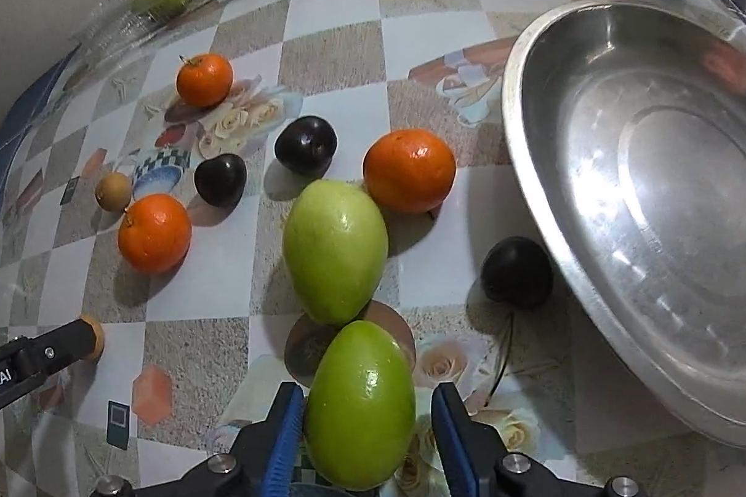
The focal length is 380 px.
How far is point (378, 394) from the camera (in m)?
0.110
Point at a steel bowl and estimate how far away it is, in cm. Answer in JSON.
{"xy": [685, 269], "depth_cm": 12.1}
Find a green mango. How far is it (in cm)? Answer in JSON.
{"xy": [360, 413], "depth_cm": 10.8}
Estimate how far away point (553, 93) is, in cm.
14.3
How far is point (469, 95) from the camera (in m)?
0.165
